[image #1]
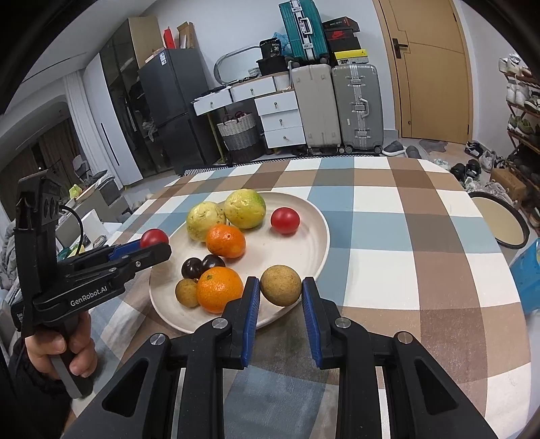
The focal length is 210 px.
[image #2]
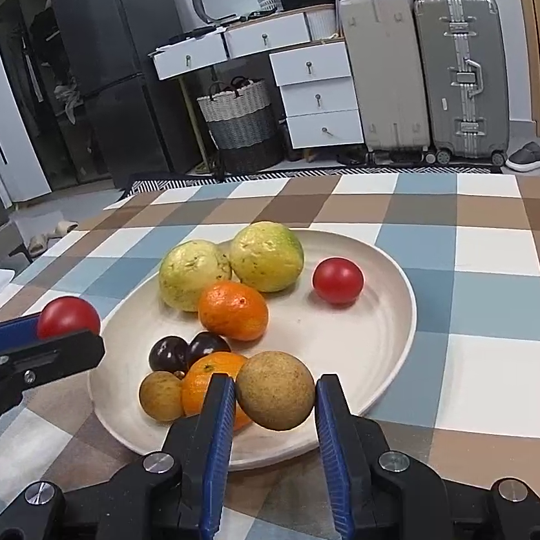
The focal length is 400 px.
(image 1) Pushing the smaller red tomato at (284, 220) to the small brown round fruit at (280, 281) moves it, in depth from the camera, closer
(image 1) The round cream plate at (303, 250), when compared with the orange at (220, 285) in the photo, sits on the right.
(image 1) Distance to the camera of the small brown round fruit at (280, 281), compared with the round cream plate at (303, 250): closer.
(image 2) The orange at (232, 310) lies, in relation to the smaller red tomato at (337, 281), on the left side of it in the image.
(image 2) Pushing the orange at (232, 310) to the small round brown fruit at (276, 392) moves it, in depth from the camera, closer
